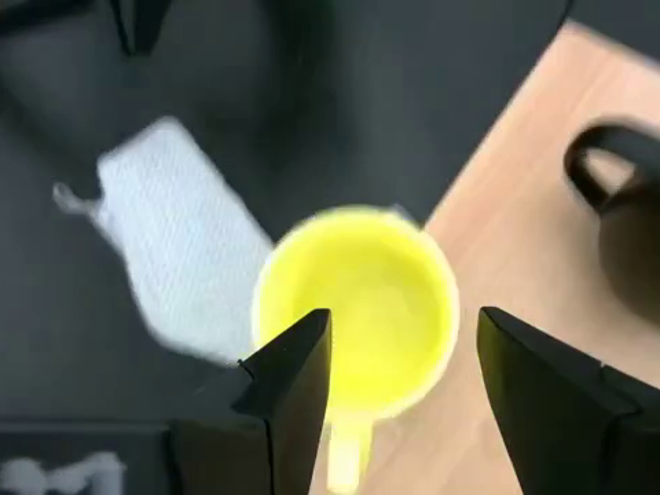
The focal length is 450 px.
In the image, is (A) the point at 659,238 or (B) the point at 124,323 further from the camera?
(B) the point at 124,323

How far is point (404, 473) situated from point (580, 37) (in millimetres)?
299

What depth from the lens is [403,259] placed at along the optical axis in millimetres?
207

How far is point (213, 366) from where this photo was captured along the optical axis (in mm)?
328

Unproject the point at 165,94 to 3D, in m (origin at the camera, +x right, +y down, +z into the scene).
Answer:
(-0.135, -0.126, 0.375)

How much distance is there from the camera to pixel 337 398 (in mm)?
193

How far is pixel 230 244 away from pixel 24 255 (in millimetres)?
179

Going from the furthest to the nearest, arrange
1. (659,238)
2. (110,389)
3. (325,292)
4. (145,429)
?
1. (110,389)
2. (325,292)
3. (659,238)
4. (145,429)

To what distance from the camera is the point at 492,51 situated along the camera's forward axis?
0.33 metres

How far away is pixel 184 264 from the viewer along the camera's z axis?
331 mm

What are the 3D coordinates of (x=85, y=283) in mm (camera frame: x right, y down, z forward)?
(-189, 28, 358)

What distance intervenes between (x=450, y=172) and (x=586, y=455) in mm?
279

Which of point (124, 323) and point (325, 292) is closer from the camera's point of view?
point (325, 292)

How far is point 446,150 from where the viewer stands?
0.33 m

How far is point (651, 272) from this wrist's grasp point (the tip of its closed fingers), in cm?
14.3

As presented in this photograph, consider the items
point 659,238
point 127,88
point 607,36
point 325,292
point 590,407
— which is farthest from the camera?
point 127,88

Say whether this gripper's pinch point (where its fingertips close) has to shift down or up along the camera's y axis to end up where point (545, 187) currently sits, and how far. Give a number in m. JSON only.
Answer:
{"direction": "up", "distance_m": 0.056}

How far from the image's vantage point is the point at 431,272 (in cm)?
19.5

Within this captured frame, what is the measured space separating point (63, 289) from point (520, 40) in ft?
1.32

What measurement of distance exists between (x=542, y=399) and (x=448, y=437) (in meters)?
0.20

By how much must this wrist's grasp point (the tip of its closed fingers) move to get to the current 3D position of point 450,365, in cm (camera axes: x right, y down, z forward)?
(5.4, 5.1, 15.2)

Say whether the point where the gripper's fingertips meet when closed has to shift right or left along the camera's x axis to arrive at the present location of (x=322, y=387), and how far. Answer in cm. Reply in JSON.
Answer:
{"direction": "left", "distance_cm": 2.0}

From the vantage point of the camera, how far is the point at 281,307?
0.20m

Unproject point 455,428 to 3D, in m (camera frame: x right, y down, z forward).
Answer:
(0.073, 0.105, 0.254)

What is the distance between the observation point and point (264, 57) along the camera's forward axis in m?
0.37

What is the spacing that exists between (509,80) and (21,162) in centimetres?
40.2
